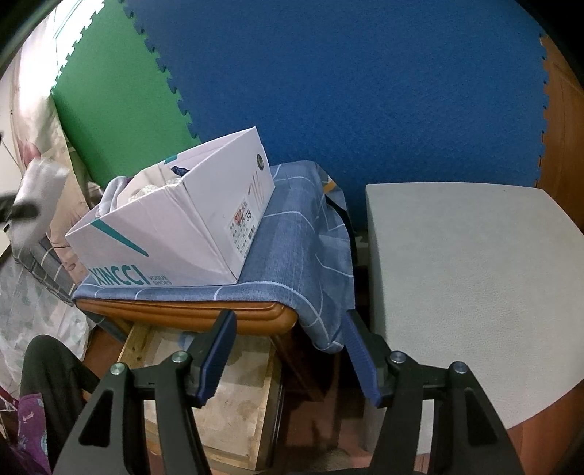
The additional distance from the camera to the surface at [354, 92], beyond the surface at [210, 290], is 0.152 metres.
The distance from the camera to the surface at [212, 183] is 0.192 metres.
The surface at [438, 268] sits 0.205 metres from the camera.
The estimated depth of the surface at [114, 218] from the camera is 0.170 metres.
